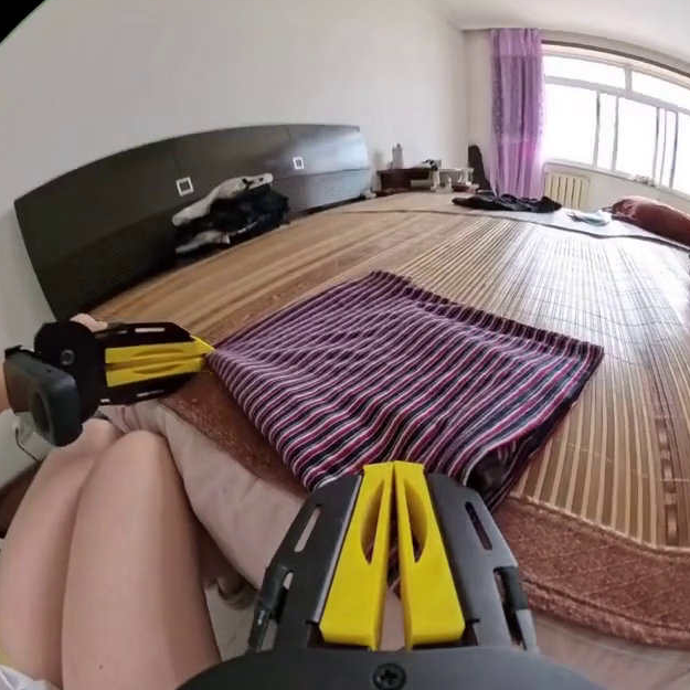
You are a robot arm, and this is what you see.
Q1. Distance from the surface at [193, 363] to the surface at [363, 230]?
A) 1.88 m B) 1.06 m
A1. B

Q2. Which one is more in the foreground, the surface at [413, 150] or the surface at [483, 469]?
A) the surface at [483, 469] B) the surface at [413, 150]
A2. A

Q3. What's the distance between the surface at [349, 179] and the surface at [322, 223]?
A) 0.87 m B) 1.81 m C) 1.25 m D) 0.60 m
A3. B

Q4. How far does the surface at [322, 223] lie from the point of view of this shot?
A) 7.62 m B) 4.64 m C) 2.82 m D) 1.71 m
A4. D

Q5. How much farther than the surface at [193, 363] is the surface at [349, 179] from the camera?
A) 4.58 m B) 1.53 m C) 2.65 m D) 7.91 m
A5. C

Q6. Is it the case that the surface at [192, 603] lies farther from the camera than the surface at [363, 230]?
A) Yes B) No
A6. B

